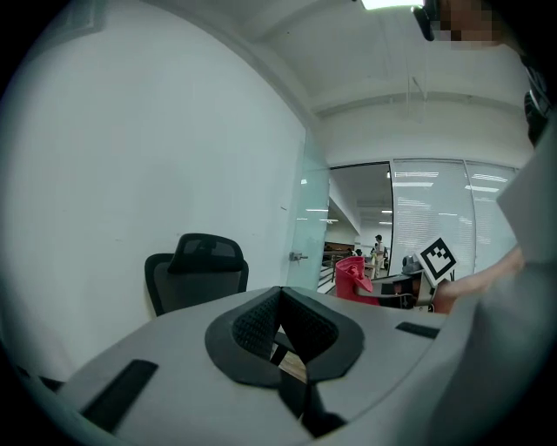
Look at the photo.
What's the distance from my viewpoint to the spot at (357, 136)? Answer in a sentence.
The range from the camera to the spot at (357, 136) is 1.717 m.
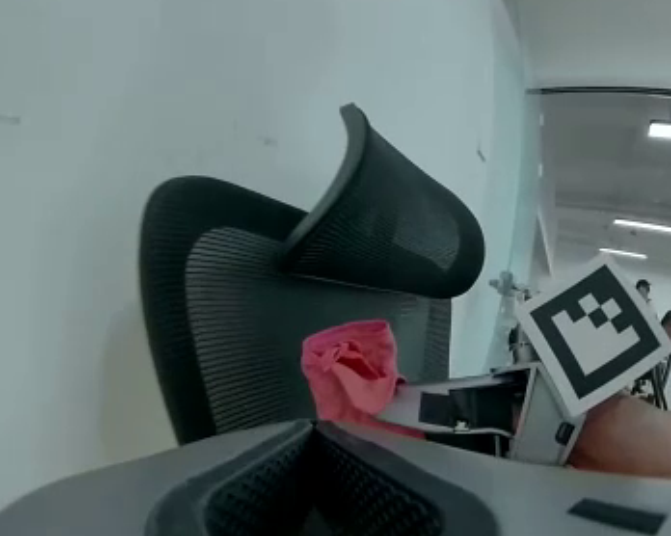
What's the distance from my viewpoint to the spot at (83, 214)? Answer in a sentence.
The range from the camera to the spot at (83, 214) is 0.203 m.
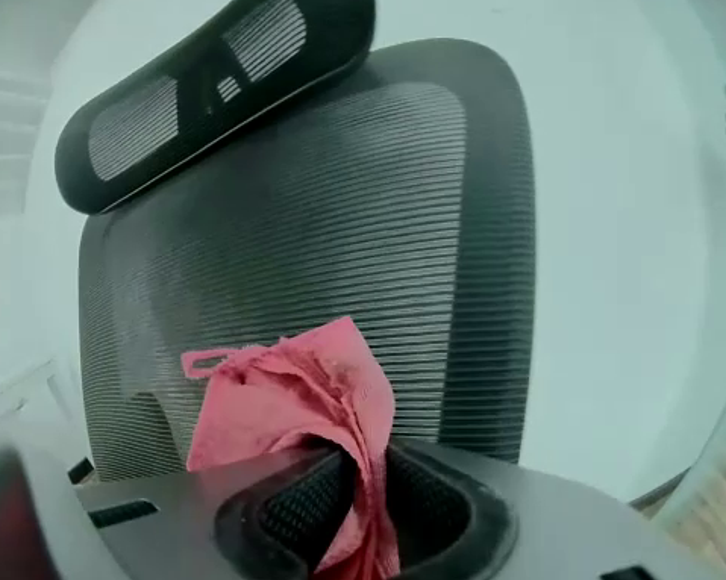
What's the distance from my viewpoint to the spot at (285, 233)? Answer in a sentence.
The range from the camera to the spot at (285, 233) is 0.148 m.
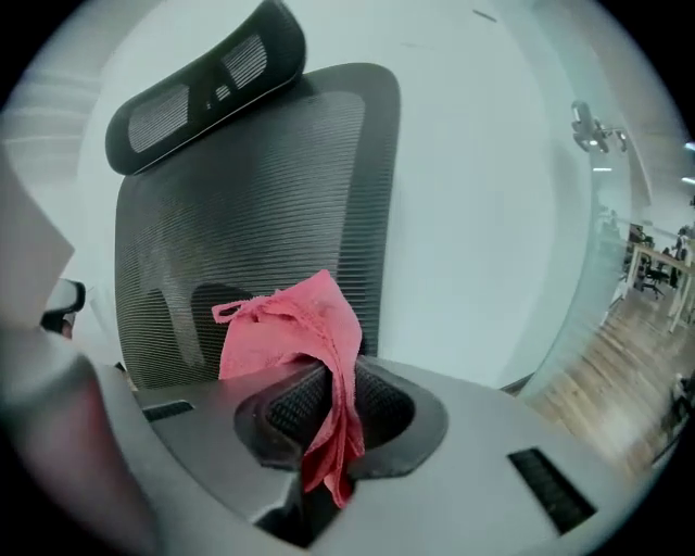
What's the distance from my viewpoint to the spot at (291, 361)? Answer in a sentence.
The range from the camera to the spot at (291, 361) is 0.091 m.
